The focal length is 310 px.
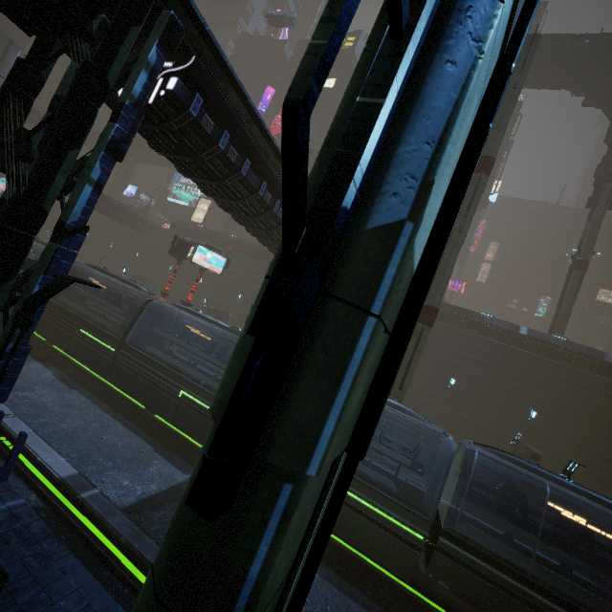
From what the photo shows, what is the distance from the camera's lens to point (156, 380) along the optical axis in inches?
604

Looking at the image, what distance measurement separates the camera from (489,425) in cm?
2539

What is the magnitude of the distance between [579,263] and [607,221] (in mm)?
70370

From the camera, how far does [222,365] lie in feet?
47.8

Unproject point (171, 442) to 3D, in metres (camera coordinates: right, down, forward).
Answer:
(-6.56, 6.66, 14.95)

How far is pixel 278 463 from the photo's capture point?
1.53 m

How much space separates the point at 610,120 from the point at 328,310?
46896 millimetres

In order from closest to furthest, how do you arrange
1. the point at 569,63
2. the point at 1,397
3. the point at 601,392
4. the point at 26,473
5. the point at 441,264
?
the point at 1,397 → the point at 26,473 → the point at 441,264 → the point at 601,392 → the point at 569,63

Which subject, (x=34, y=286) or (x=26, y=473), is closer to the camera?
(x=34, y=286)

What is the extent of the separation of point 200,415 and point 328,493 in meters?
13.0

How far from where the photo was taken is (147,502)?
1051cm

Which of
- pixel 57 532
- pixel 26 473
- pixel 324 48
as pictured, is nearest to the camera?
pixel 324 48

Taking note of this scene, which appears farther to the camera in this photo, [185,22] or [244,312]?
[244,312]

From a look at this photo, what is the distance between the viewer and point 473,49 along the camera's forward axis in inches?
69.2

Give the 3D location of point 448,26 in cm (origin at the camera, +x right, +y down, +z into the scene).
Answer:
(80, -157, 172)

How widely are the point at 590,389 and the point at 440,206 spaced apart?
101 feet

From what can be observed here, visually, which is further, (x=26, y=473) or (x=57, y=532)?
(x=26, y=473)

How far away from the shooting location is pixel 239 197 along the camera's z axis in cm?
1213

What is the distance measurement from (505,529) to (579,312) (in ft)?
269

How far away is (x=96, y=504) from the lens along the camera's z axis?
28.3 feet

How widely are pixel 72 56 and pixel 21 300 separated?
5.31 metres

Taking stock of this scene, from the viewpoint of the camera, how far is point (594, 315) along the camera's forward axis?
62594 millimetres

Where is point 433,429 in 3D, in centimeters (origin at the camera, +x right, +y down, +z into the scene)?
(1103, 1070, 2644)
